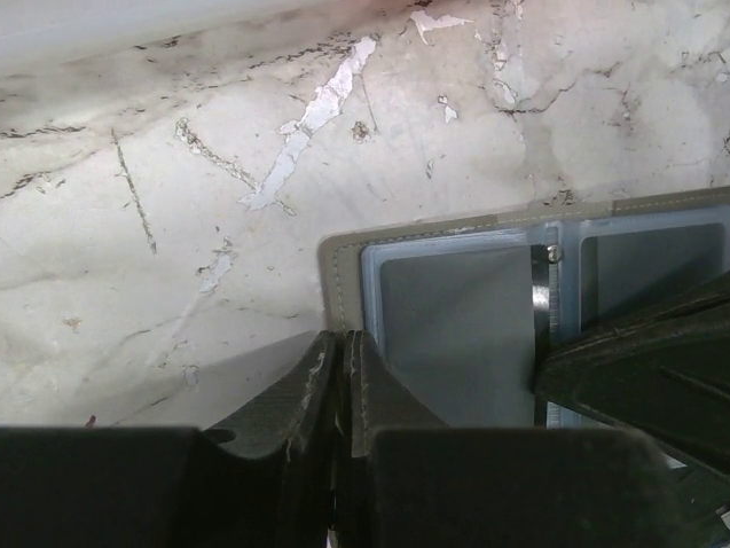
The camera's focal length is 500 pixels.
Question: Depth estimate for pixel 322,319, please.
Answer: approx. 6 in

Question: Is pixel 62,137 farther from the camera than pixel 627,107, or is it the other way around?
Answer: pixel 627,107

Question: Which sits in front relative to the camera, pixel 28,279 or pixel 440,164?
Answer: pixel 28,279

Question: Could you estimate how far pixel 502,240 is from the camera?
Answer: approx. 6 in

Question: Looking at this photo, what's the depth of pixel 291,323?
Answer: approx. 6 in

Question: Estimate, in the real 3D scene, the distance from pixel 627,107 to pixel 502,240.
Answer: approx. 3 in

